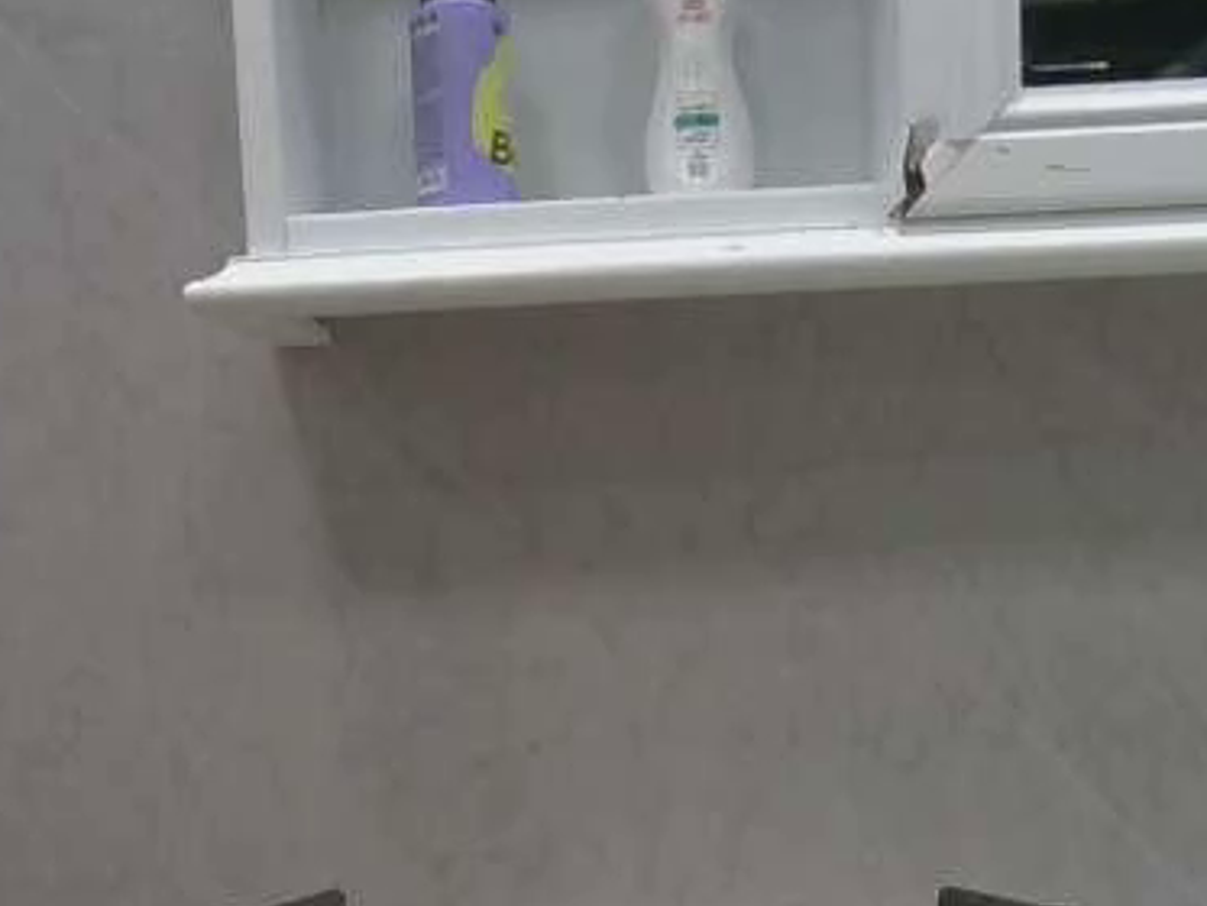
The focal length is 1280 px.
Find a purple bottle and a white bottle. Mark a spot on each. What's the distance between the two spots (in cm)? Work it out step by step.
Purple bottle: at (461, 30), depth ≈ 55.3 cm
White bottle: at (697, 137), depth ≈ 56.3 cm
Offset in the image plane ≈ 11.3 cm
Depth offset = 56.3 - 55.3 = 1.0 cm
Total distance = √(offset in the image plane² + depth offset²) = √(11.3² + 1.0²) = 11.3 cm
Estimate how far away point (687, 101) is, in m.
0.56
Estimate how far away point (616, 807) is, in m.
0.66
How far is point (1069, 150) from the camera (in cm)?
51.0
